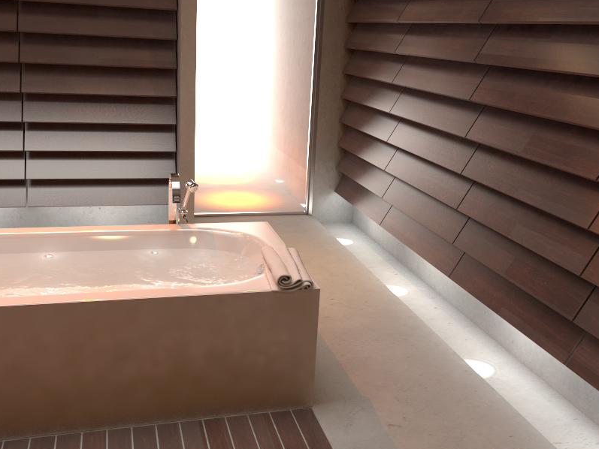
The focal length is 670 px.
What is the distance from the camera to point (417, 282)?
423cm

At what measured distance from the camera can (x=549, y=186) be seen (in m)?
2.80

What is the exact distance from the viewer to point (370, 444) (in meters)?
2.42

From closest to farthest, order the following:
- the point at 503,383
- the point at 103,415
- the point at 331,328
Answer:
the point at 103,415, the point at 503,383, the point at 331,328

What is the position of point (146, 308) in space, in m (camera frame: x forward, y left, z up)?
(2.35, 0.54, -0.30)

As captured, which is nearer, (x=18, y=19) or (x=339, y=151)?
(x=18, y=19)

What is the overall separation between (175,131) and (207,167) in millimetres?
454

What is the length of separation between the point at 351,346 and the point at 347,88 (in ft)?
8.29

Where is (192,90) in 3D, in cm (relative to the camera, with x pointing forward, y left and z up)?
(436, 71, 88)

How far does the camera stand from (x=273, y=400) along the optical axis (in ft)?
8.51

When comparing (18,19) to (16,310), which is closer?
(16,310)

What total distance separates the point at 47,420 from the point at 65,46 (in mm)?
2738

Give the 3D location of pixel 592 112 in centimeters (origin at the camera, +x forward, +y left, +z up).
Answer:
(250, -111, 43)

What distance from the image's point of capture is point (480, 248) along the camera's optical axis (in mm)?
3298

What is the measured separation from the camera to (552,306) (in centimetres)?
273

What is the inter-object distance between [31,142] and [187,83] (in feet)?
3.58

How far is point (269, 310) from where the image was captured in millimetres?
2479

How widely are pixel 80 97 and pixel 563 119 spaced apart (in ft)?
10.3

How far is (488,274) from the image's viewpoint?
3.31 metres

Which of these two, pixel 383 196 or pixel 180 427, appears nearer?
pixel 180 427

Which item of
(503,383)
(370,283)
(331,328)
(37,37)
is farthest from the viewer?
(37,37)

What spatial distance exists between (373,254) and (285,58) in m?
1.63

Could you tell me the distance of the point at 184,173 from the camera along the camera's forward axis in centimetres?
451
